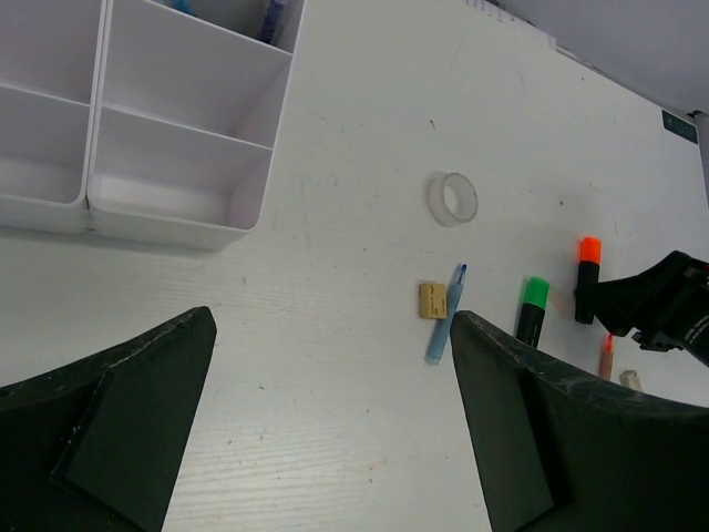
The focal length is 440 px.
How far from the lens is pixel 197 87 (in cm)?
28.0

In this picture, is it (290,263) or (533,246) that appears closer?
(290,263)

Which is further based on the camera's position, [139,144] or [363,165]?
[363,165]

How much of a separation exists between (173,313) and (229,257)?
5.7 centimetres

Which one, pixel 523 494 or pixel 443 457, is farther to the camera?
pixel 443 457

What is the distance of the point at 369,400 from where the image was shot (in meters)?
0.37

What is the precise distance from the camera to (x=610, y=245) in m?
0.57

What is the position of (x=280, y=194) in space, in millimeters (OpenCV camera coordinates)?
(-54, -62, 357)

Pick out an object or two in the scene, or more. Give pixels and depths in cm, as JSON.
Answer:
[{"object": "white organiser tray", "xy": [260, 166], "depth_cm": 27.3}]

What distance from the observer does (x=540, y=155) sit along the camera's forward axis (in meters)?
0.53

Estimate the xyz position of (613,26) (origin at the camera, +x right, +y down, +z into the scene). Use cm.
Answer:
(36.6, -33.4, 58.9)

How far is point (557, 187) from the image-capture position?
0.53 m

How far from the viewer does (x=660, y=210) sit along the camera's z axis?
64.5 centimetres

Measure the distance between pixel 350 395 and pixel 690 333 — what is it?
324 millimetres

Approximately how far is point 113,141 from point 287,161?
0.14 meters

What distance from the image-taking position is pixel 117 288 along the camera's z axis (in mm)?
290

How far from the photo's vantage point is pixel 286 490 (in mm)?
322
